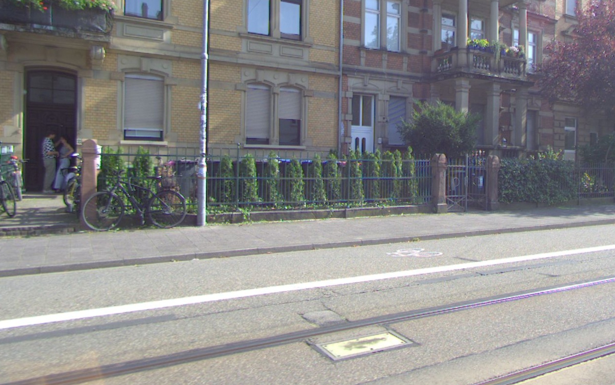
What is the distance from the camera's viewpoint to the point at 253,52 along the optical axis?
1660 cm

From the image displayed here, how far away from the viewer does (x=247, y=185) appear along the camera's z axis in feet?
36.7

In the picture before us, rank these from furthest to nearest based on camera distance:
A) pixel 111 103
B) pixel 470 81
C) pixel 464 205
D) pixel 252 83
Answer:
pixel 470 81 → pixel 252 83 → pixel 111 103 → pixel 464 205

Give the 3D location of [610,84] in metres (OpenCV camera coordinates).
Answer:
(11.34, -3.86, 16.69)

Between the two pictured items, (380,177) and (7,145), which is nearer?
(380,177)

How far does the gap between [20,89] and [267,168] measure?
845 cm

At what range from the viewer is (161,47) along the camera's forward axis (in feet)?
50.7

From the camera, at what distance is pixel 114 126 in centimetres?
1525

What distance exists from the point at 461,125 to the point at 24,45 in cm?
1326

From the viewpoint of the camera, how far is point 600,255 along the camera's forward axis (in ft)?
23.5

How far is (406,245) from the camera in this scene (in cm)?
850

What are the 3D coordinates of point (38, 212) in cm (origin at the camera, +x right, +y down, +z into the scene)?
(-534, 35, 1048)

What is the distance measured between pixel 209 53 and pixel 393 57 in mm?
7486

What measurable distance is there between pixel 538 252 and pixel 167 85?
12368mm

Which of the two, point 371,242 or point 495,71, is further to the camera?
point 495,71

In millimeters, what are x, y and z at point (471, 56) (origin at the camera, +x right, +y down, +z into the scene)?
(7337, -5829, 20667)

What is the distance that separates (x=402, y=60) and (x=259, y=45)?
6.12m

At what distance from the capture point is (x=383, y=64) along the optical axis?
62.4 feet

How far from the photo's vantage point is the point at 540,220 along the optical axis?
37.0 ft

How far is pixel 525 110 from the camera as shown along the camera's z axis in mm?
22961

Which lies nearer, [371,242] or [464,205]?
[371,242]

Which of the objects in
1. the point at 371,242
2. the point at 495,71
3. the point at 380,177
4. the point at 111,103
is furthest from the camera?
the point at 495,71

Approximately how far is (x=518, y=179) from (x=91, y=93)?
1303cm
